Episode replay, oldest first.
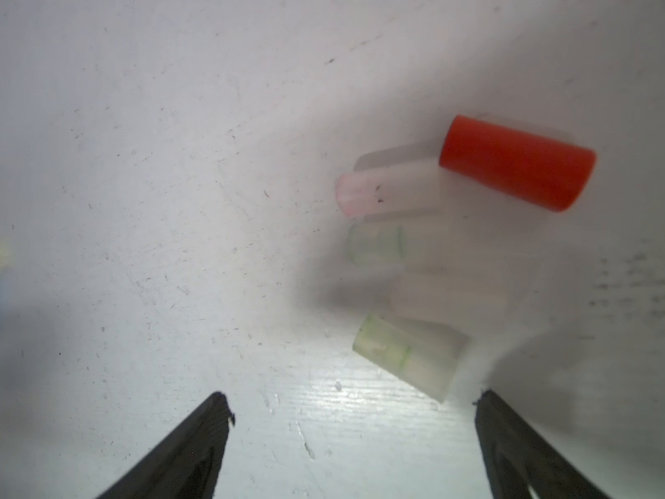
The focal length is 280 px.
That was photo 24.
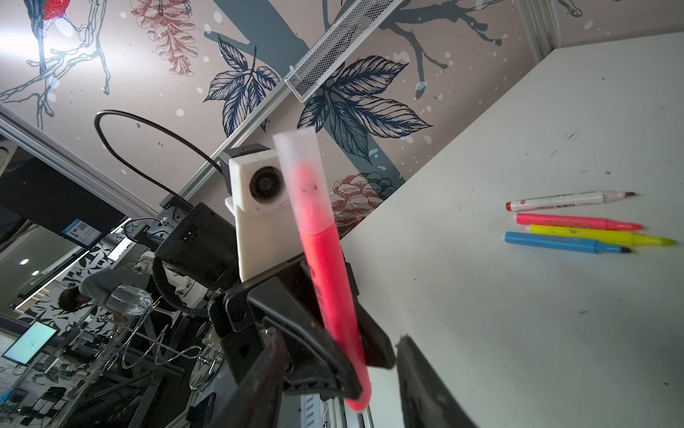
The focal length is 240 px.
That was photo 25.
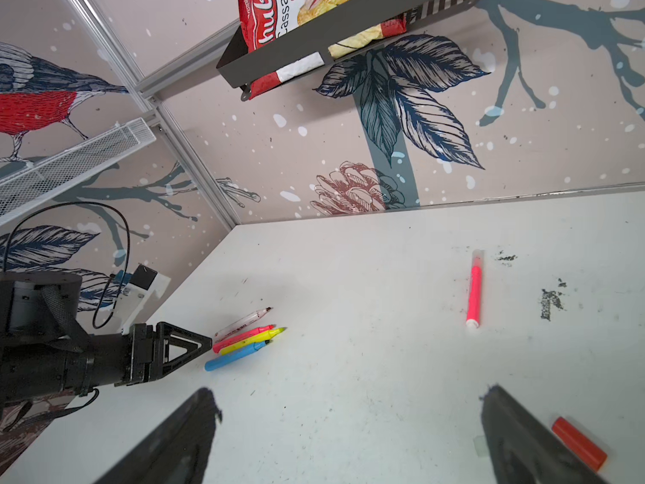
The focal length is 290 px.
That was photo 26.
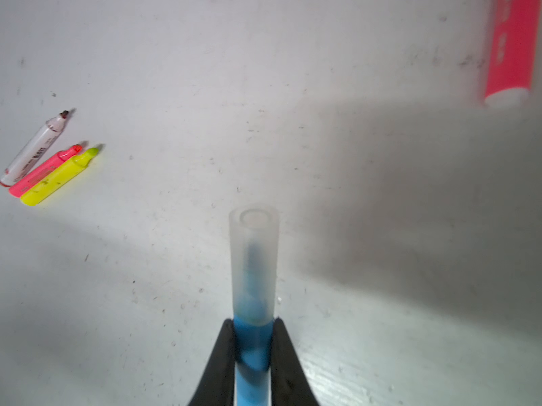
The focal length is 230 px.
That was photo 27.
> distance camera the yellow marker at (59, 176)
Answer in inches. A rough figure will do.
9 inches.
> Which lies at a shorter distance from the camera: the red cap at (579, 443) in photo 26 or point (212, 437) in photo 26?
Point (212, 437) in photo 26.
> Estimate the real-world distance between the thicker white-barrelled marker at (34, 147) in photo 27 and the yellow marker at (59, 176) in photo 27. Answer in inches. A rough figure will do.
2 inches.
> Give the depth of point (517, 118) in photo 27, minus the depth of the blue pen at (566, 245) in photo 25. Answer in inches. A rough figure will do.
-7 inches.
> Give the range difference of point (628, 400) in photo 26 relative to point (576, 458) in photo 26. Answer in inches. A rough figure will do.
7 inches.
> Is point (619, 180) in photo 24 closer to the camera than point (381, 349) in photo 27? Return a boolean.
True
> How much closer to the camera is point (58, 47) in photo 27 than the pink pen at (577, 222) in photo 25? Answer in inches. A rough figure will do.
2 inches.
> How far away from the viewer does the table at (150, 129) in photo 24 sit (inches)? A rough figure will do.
6 inches.
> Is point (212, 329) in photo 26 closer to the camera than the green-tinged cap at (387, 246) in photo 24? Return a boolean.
False
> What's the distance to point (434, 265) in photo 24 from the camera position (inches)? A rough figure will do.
4 inches.
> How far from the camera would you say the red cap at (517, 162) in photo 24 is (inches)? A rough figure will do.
3 inches.
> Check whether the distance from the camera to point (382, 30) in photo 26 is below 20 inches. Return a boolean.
True
